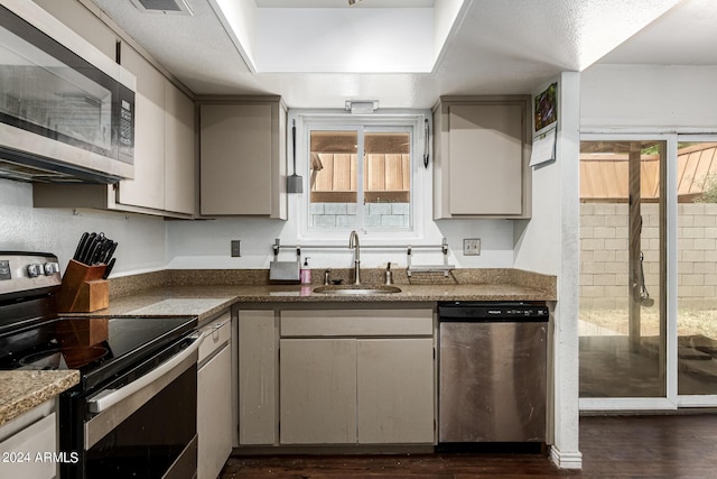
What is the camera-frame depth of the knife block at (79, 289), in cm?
182.4
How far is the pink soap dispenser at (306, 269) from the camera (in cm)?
292.2
